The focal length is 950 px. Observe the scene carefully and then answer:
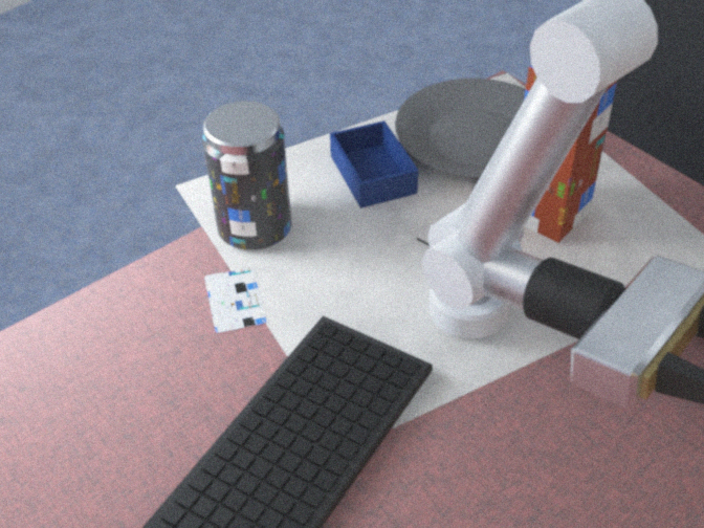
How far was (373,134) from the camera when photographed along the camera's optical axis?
1.198m

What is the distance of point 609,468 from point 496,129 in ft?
1.694

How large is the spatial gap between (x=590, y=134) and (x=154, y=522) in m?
0.582

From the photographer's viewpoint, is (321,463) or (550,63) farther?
(321,463)

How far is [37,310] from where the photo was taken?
2253 mm

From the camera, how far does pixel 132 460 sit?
34.79 inches

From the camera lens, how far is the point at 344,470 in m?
0.853

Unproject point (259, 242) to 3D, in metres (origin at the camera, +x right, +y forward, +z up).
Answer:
(-0.104, 1.067, 0.024)

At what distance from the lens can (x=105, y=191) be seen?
8.407 ft

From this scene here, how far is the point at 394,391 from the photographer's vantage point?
91.3cm

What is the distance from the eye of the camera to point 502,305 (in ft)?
3.170

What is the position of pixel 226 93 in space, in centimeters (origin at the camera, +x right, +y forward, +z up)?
(-37.9, 288.0, 51.5)

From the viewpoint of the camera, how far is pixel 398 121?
1.218 m

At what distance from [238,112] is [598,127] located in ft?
1.263

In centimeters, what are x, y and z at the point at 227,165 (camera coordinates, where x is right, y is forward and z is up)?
(-12.9, 99.1, 10.3)

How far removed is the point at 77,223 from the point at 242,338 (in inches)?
63.38

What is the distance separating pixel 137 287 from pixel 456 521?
438mm

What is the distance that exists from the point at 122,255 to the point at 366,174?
4.434 feet

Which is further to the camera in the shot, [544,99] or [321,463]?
[321,463]

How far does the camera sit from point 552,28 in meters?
0.678
